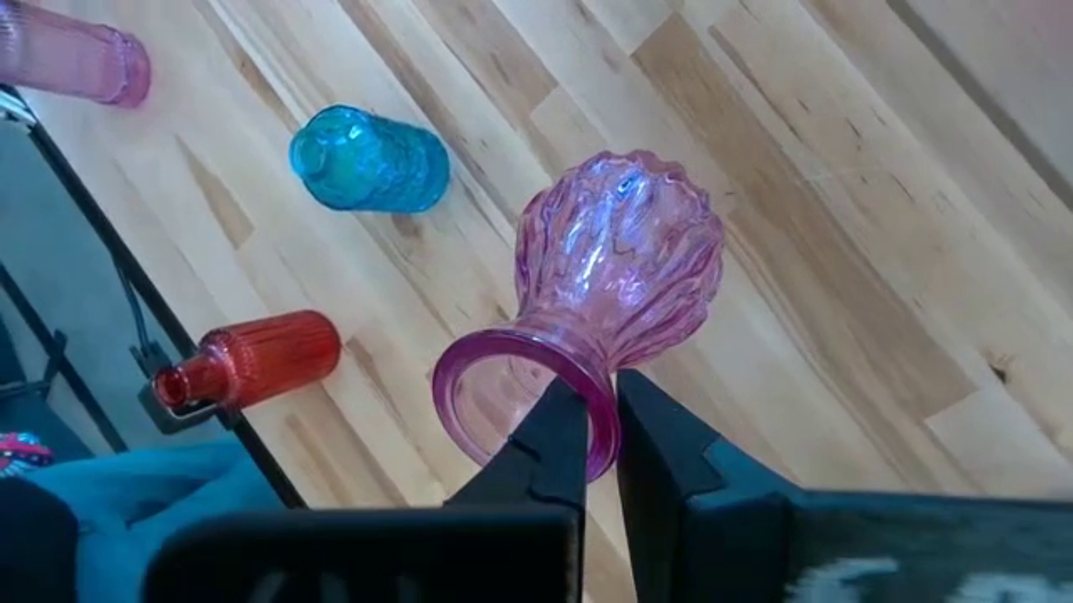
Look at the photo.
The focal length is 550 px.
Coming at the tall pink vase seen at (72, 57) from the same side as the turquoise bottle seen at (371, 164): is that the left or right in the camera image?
right

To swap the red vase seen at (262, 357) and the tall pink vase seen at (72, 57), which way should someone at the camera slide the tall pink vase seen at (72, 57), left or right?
right

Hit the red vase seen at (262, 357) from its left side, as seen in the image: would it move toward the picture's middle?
yes

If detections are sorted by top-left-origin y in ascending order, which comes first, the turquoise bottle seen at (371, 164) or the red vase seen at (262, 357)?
the turquoise bottle

